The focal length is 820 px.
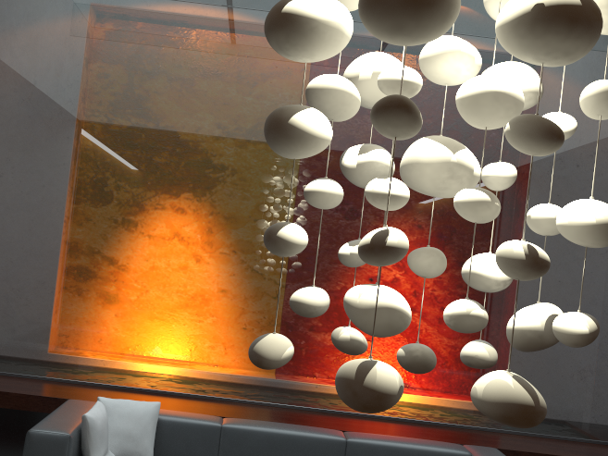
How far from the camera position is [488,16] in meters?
6.16

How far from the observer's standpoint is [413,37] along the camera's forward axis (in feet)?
4.01

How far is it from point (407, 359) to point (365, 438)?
3.52 meters

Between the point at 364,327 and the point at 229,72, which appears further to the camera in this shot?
the point at 229,72

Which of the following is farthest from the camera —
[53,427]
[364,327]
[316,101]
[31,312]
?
[31,312]

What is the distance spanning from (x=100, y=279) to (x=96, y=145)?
983 mm

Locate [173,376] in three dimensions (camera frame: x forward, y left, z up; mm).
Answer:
(5935, 953, -1088)

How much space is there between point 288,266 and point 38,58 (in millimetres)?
2386

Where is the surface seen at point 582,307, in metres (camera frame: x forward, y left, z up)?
(6.13, -2.04, -0.59)

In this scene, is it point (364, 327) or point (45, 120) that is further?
point (45, 120)

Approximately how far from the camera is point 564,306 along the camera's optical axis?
6.13 m

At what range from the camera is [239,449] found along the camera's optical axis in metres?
4.86

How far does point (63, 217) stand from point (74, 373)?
44.8 inches

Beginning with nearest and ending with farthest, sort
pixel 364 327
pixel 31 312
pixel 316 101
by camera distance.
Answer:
pixel 364 327
pixel 316 101
pixel 31 312

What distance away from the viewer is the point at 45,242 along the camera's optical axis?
5.91 m

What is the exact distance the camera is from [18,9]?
5954 millimetres

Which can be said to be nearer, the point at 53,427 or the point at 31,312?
the point at 53,427

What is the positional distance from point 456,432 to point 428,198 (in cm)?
169

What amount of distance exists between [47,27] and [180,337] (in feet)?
8.12

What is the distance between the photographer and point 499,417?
4.07 feet

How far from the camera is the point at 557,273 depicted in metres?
6.13

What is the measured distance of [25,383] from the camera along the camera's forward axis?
5.67 meters

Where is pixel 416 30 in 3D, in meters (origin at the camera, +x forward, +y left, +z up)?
(1.21, -0.16, 0.29)
